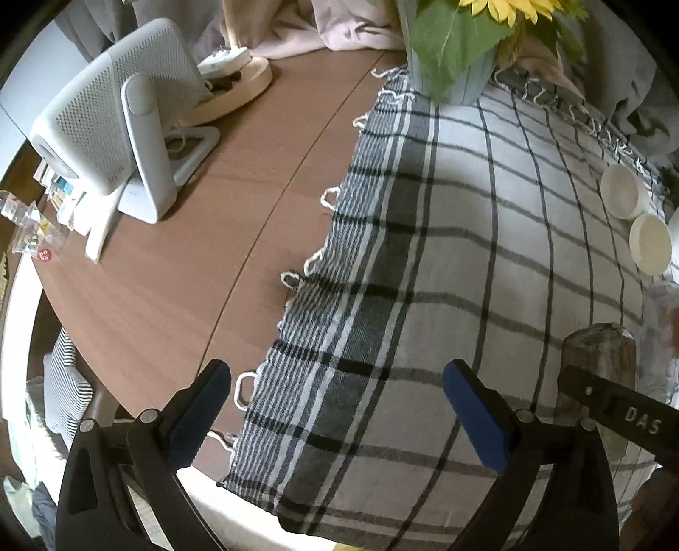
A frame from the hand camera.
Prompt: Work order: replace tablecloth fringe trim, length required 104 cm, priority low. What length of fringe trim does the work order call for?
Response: The work order calls for 104 cm of fringe trim.

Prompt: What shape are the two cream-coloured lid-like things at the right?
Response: Round, like discs.

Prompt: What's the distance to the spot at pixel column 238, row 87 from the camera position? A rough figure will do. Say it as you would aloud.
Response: twenty-six centimetres

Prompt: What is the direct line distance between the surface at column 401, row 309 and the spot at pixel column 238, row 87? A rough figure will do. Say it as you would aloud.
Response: thirty-five centimetres

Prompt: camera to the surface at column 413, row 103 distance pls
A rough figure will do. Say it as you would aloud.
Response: twenty-five centimetres

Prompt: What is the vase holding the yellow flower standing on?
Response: The vase is standing on the cloth that covers part of the table.

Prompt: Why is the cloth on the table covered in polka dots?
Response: It isn't; it has stripes and checks.

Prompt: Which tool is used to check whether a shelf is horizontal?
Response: A spirit level.

